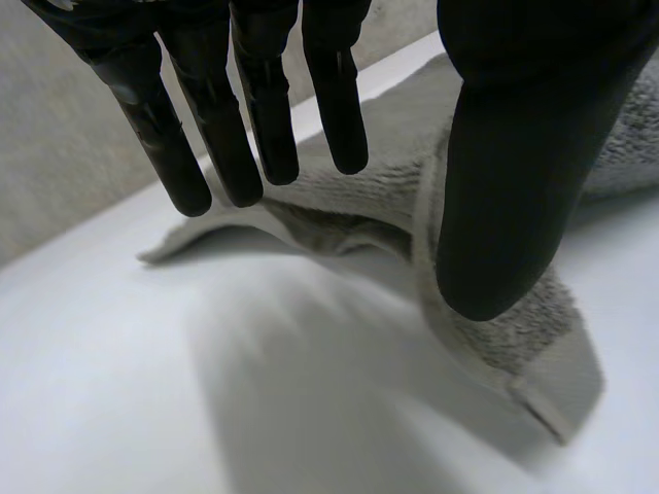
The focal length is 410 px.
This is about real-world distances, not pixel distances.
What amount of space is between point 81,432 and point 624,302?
31.9cm

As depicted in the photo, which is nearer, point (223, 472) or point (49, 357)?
point (223, 472)

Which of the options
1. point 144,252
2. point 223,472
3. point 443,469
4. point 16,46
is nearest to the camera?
point 443,469

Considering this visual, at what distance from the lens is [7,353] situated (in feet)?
1.222

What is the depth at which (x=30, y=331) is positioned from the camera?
15.30 inches

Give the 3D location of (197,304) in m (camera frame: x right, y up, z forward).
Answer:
(-0.106, -0.043, 0.320)

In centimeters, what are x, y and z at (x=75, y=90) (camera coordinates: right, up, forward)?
(-34.7, 21.9, 54.5)

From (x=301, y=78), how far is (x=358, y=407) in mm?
609

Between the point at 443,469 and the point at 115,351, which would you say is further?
the point at 115,351

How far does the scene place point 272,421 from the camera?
21.0 cm

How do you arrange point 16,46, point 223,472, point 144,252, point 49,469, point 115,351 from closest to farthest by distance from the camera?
point 223,472 → point 49,469 → point 115,351 → point 144,252 → point 16,46

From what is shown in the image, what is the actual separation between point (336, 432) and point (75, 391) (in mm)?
211

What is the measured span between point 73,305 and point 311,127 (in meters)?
0.347

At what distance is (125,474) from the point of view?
218 millimetres

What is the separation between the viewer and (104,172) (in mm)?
593

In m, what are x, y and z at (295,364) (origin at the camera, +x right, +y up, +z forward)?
(-0.021, -0.066, 0.234)

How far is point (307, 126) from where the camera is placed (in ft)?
1.811

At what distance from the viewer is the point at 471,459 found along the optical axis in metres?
0.162

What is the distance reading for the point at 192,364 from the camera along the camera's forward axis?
0.876 feet

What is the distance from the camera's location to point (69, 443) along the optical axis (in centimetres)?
25.2

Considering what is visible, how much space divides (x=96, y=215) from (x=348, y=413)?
56.1cm

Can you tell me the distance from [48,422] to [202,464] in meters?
0.145

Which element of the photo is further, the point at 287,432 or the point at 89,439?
the point at 89,439
